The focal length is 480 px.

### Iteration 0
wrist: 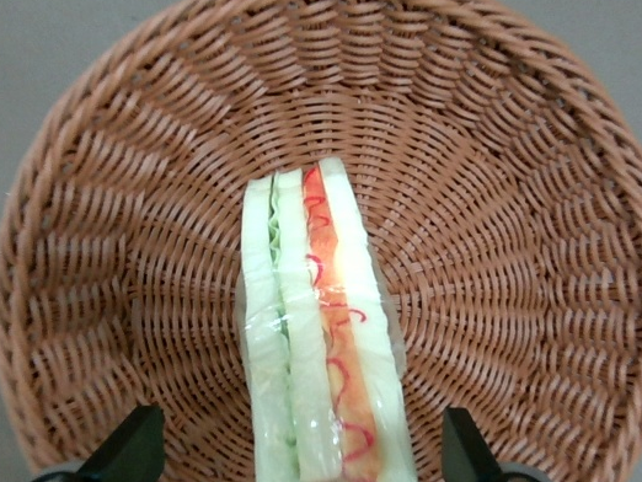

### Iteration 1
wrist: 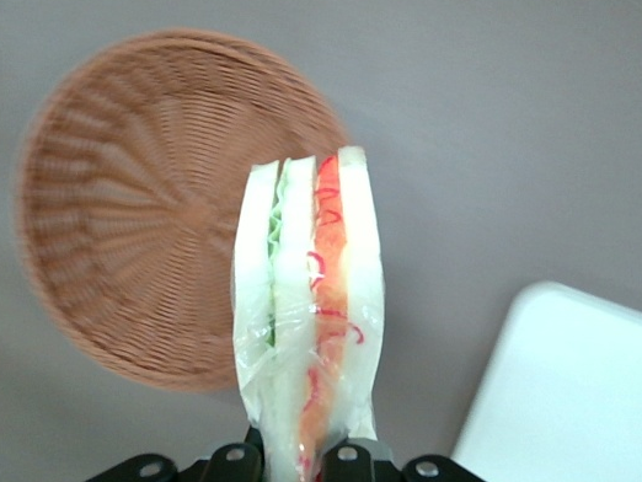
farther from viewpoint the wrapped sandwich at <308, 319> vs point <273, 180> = point <273, 180>
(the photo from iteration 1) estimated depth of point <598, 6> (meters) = 0.404
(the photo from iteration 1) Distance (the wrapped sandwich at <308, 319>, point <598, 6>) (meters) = 0.418
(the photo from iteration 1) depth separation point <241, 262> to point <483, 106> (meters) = 0.255
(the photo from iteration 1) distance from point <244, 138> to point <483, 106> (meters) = 0.212
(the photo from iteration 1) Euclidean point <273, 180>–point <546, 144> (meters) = 0.320
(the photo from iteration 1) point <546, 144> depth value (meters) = 0.412
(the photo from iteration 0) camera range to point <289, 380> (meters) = 0.155
